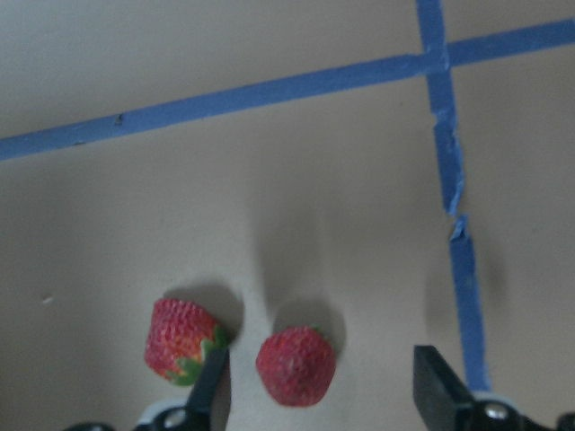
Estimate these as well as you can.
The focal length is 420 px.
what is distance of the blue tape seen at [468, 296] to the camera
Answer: 17.1 cm
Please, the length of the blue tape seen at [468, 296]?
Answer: 7.1 cm
